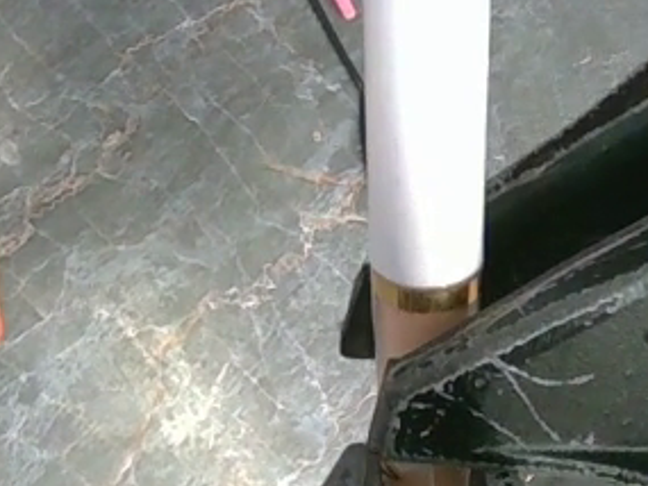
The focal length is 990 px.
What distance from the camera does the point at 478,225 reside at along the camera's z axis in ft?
0.38

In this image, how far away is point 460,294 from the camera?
116mm

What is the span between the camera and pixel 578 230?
127mm

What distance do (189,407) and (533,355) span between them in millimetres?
164

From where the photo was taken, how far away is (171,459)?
10.26 inches

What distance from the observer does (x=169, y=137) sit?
25.6 cm

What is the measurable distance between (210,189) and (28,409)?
0.232 ft

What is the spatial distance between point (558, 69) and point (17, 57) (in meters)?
0.17

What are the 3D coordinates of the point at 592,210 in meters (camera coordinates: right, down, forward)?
(0.035, -0.004, 0.126)

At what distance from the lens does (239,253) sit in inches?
10.49

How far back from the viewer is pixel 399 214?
11.1 centimetres

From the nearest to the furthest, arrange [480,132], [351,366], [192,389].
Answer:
[480,132] < [192,389] < [351,366]

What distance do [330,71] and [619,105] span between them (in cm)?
15.9

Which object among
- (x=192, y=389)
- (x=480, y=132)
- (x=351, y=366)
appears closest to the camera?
(x=480, y=132)

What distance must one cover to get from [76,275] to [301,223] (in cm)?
6.2

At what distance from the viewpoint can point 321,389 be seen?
0.28 metres

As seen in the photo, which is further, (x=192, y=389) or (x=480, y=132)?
(x=192, y=389)

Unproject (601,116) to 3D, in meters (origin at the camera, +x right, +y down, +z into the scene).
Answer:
(0.036, -0.016, 0.125)

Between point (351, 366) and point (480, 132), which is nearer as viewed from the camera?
point (480, 132)

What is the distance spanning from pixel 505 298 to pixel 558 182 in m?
0.02

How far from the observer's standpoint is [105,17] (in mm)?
247

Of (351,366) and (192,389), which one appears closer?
(192,389)

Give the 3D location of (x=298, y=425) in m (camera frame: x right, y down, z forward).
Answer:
(-0.006, 0.052, 0.278)
